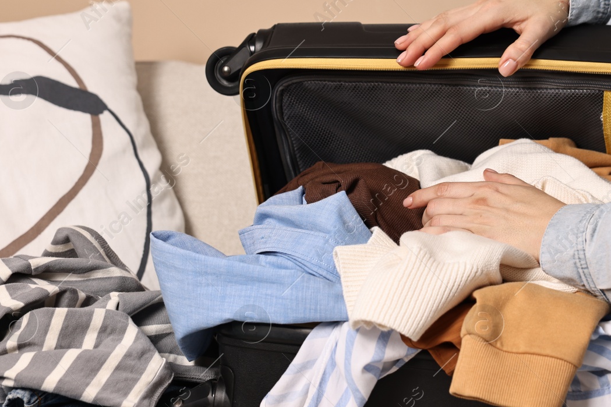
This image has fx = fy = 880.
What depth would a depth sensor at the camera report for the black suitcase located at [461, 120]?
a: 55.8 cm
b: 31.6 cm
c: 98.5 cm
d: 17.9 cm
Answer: c
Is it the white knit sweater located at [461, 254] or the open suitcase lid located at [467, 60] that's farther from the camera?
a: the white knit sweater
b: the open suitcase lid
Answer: b
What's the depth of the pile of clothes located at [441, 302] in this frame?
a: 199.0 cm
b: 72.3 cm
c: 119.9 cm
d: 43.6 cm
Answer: b
